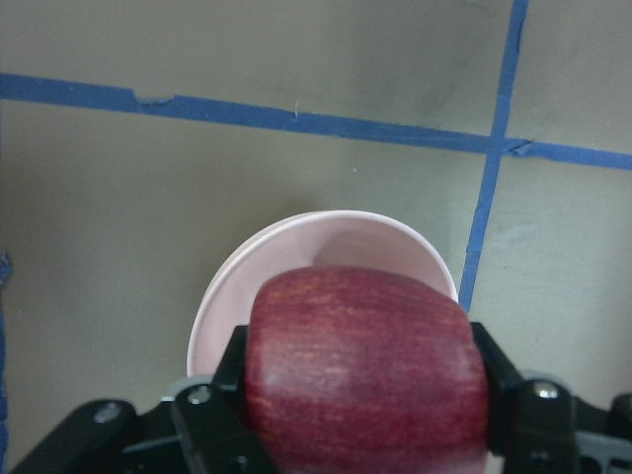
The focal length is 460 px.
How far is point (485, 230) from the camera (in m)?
0.274
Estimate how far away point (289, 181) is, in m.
0.229
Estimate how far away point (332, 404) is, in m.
0.114
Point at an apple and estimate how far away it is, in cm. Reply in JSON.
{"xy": [367, 382], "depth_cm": 11.6}
